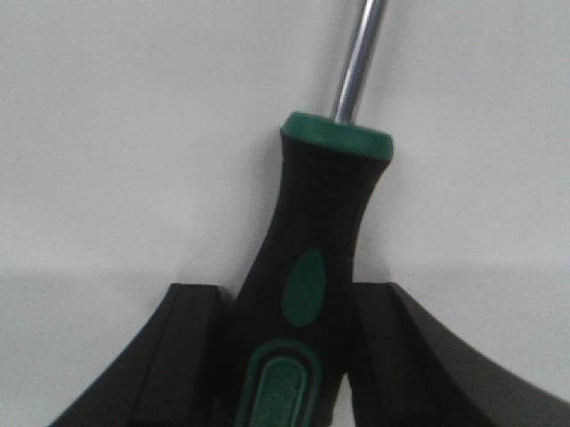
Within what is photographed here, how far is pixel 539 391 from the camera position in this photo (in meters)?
0.067

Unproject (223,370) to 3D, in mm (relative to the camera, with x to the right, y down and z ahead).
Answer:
(-14, 39, 101)

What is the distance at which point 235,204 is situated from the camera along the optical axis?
0.384ft

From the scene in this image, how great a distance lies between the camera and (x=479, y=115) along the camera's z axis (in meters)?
0.117

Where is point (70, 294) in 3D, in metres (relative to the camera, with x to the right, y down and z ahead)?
(-0.057, 0.025, 0.119)

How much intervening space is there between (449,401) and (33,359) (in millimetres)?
107

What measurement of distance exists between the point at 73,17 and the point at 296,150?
0.064 meters

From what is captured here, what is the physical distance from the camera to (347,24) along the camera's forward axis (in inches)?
4.32

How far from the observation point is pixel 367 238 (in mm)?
120

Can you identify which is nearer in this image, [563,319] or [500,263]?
[500,263]

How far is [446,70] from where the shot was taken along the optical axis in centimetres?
11.5

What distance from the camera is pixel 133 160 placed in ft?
0.378

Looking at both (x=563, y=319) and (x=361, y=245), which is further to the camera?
(x=563, y=319)

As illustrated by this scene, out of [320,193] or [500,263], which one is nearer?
[320,193]

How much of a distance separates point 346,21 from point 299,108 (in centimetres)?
2.4

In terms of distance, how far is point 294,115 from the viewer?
0.321ft

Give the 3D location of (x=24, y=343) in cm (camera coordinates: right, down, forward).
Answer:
(-7.0, 3.9, 12.0)

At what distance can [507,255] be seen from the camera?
4.86 inches

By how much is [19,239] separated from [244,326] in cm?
6.4

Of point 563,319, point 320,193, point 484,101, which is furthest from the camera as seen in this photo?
point 563,319

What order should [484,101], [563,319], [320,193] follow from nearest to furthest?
[320,193], [484,101], [563,319]

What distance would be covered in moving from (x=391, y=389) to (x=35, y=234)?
0.310 feet
